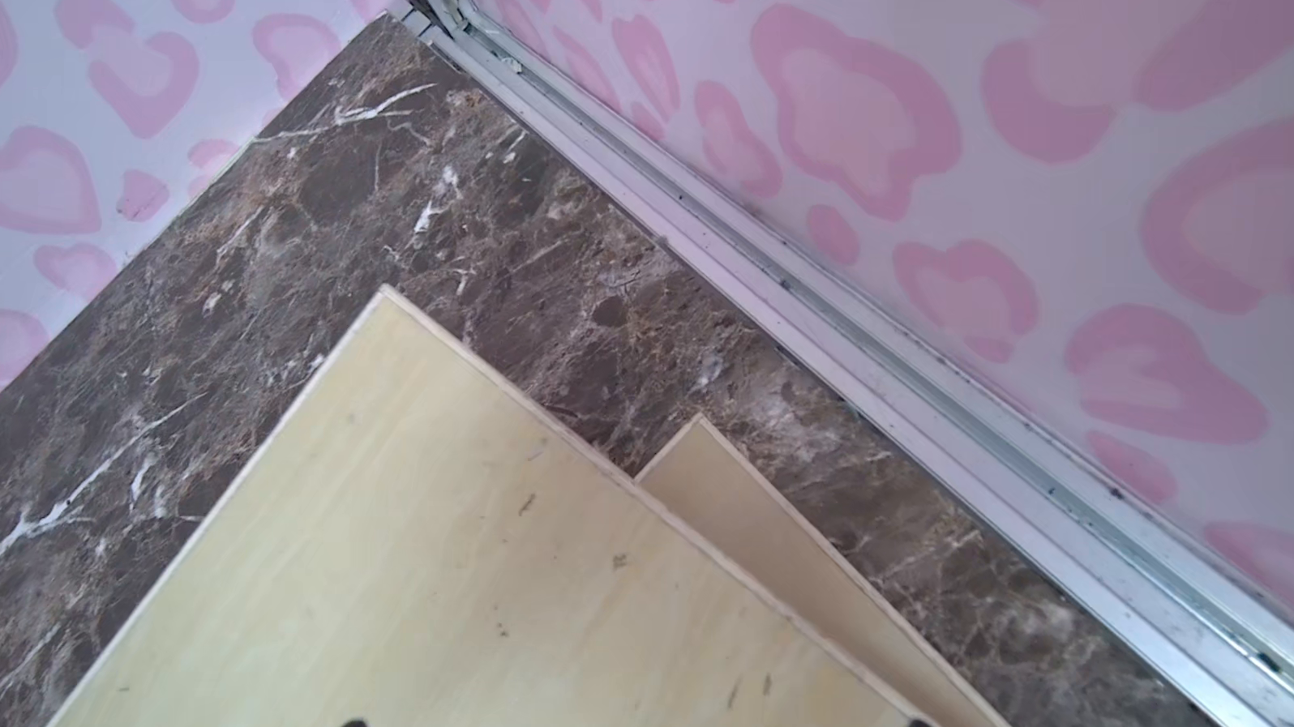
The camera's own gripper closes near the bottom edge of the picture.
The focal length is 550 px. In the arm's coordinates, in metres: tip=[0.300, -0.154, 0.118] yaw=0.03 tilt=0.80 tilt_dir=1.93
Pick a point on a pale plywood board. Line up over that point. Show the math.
Pale plywood board: pixel (702, 479)
Where the gripper would land: (732, 619)
Offset right in the picture ≈ -0.010 m
Offset up in the picture ≈ 0.047 m
Picture right, in the arm's axes = (cos(yaw), sin(yaw)) = (cos(0.03), sin(0.03)) = (1.000, 0.030)
Picture up, in the arm's axes = (-sin(yaw), cos(yaw)) = (-0.030, 1.000)
Move = offset right · picture right + offset up · picture up = -0.010 · (1.000, 0.030) + 0.047 · (-0.030, 1.000) = (-0.011, 0.047) m
Target = tip + move = (0.300, -0.154) + (-0.011, 0.047) = (0.289, -0.107) m
Distance to move = √((-0.011)² + 0.047²) = 0.048 m
Lined up to begin with (within 0.02 m)? 0.048 ≥ 0.02, so no
